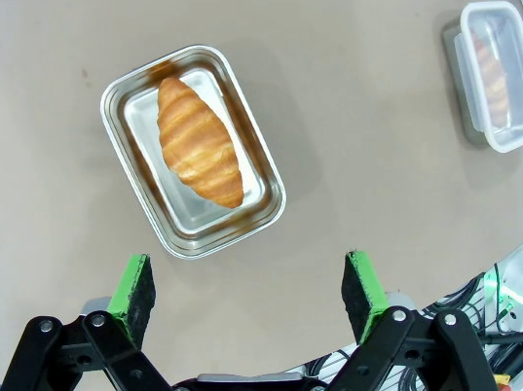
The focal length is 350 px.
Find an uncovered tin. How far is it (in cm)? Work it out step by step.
Pixel: (144, 119)
Endpoints: (152, 62), (234, 242)
Apparent size = sqrt((234 - 152)^2 + (242 - 62)^2) = 198 px
Physical size ≈ 20.2 cm
Depth = focal length * physical size / apparent size = 350 * 20.2 / 198 = 35.7 cm
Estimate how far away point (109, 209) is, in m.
0.37
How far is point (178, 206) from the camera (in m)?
0.37
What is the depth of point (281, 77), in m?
0.38
